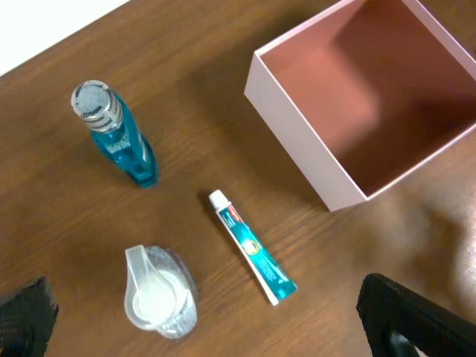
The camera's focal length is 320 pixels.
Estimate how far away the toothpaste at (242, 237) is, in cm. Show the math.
Physical size ≈ 14.5 cm
Endpoints: (212, 194), (285, 297)
Size in the image = √((285 - 212)² + (297 - 194)²) = 126 px
Depth = focal length × physical size / size in the image = 320 × 14.5 / 126 = 36.8 cm
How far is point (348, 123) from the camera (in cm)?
42.4
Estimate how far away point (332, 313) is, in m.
0.373
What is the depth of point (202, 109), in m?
0.430
